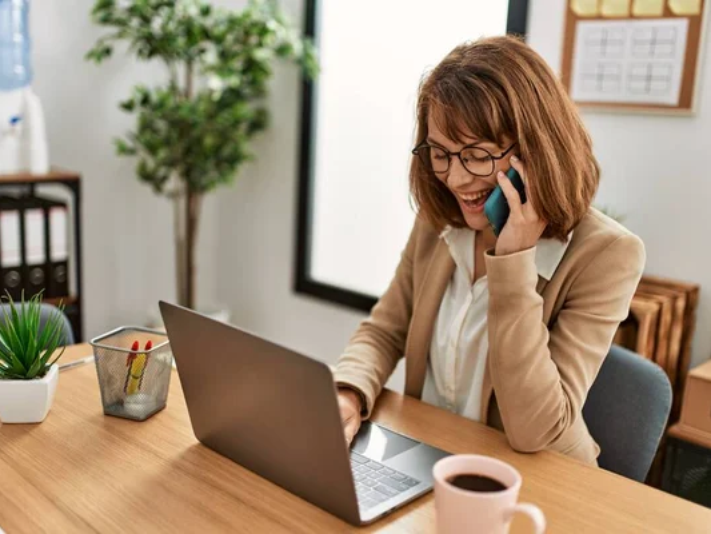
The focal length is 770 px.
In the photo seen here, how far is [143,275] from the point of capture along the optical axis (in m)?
3.40

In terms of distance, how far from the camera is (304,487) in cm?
97

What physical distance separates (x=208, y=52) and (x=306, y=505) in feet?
7.92

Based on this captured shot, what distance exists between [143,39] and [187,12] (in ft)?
0.59

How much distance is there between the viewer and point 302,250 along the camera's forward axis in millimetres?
3287

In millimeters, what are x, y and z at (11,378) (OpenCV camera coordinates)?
(-528, 171, 1185)

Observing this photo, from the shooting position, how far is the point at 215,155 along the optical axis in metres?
2.94

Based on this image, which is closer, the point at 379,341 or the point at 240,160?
the point at 379,341

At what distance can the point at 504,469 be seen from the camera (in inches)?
32.8

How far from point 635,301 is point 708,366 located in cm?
23

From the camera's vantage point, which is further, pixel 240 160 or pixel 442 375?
pixel 240 160

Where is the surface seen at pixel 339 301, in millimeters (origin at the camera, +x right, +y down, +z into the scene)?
(-66, 139, 3168)

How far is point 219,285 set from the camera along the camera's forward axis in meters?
3.72

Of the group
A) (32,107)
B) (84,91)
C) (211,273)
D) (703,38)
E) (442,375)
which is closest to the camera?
(442,375)

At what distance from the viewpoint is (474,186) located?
1.34 meters

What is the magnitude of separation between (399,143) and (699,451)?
5.06 feet

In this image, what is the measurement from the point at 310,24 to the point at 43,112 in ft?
3.56

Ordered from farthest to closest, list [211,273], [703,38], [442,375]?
[211,273], [703,38], [442,375]

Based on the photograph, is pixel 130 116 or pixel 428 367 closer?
pixel 428 367

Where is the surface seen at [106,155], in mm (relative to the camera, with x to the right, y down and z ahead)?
(-1022, -457, 3169)

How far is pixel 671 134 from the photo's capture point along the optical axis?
211 cm

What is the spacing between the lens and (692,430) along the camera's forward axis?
1.83 metres

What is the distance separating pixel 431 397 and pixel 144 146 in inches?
70.6
